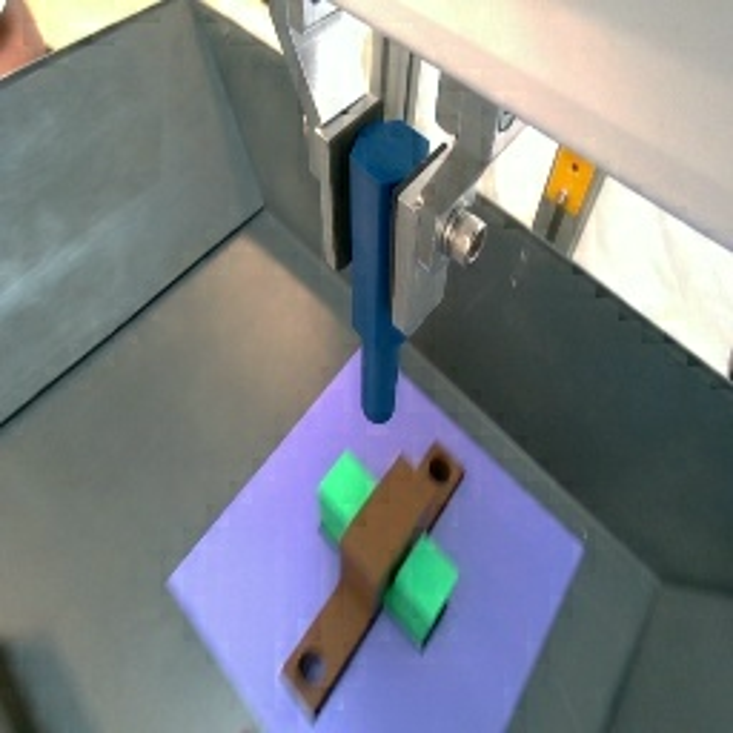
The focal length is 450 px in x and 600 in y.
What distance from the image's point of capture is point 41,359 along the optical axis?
0.456 meters

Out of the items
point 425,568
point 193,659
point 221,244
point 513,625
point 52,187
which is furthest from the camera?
point 221,244

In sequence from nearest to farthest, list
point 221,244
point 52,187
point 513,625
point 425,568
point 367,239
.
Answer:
1. point 367,239
2. point 425,568
3. point 513,625
4. point 52,187
5. point 221,244

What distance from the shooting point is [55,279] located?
18.20 inches

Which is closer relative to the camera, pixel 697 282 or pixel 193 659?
pixel 193 659

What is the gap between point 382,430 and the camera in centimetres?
39.2

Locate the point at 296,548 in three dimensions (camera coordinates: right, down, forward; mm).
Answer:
(-48, 106, 346)

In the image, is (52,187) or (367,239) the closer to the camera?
(367,239)

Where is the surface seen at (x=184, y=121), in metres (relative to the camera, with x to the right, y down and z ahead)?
(-0.207, -0.219, 0.529)

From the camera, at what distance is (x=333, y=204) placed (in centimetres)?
13.6

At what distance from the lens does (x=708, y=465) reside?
0.339 meters

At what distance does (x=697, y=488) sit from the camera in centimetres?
34.9

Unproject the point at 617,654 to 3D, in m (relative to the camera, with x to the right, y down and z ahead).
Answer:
(0.216, 0.181, 0.370)

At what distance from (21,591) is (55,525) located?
4.5cm

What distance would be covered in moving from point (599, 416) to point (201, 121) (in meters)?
0.500

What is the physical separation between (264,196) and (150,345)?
0.204 m

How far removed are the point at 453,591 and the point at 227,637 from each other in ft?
0.549

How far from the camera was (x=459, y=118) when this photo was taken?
0.103m

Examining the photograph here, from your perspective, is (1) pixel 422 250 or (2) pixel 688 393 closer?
(1) pixel 422 250

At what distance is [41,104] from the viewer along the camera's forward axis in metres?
0.447

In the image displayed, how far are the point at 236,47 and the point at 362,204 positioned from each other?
18.53 inches

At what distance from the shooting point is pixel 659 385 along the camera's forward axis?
1.127 ft

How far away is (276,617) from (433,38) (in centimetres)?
31.5
